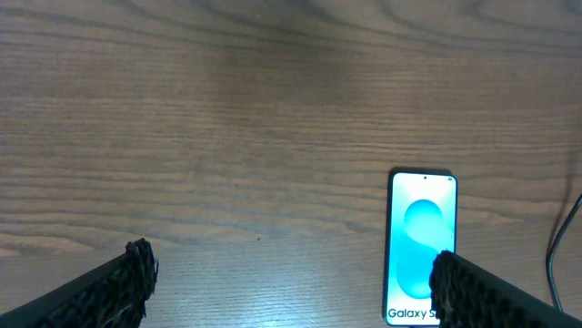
Query: For alignment with the phone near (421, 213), would you move the gripper left or right?
Result: right
Query: Give the along-axis distance from the fingertip plane to the phone. Answer in cm. Number only.
Result: 18
